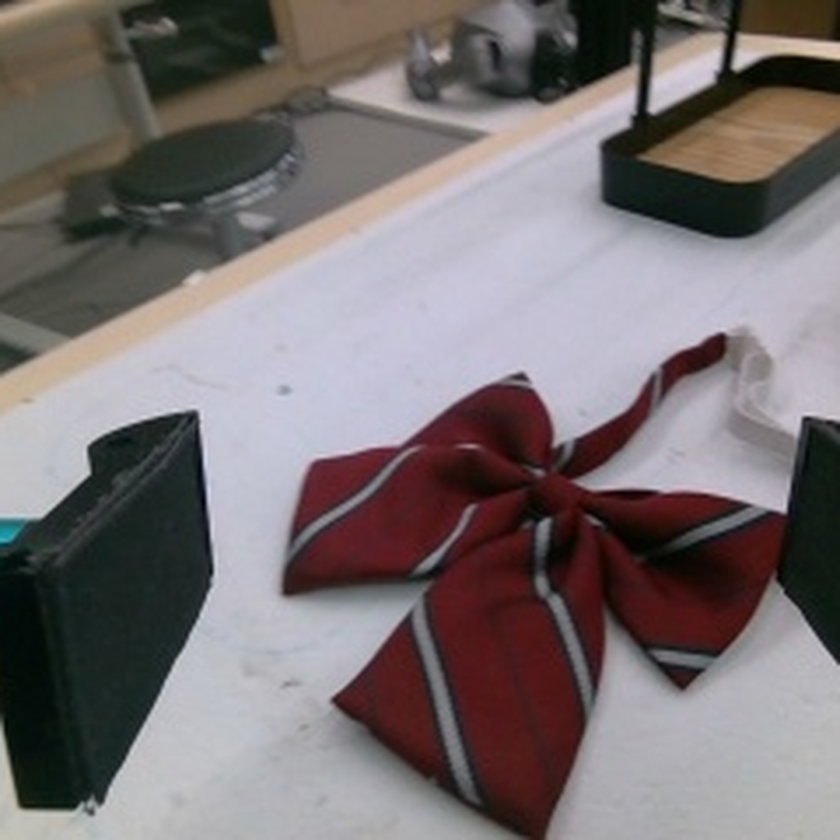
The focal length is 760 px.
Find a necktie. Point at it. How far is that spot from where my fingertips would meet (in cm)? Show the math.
Where the fingertips would meet: pixel (485, 470), depth ≈ 11.4 cm
Necktie: pixel (460, 509), depth ≈ 25.2 cm
Forward = object depth − fingertip depth = 25.2 − 11.4 = 13.8 cm
Right of the fingertips ≈ 0.3 cm
Down from the fingertips ≈ 2.2 cm
Distance = √(forward² + right² + down²) = √(13.8² + 0.3² + 2.2²) = 14.0 cm
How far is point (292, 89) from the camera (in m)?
2.755
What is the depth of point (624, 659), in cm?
21.2
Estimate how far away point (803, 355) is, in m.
0.306
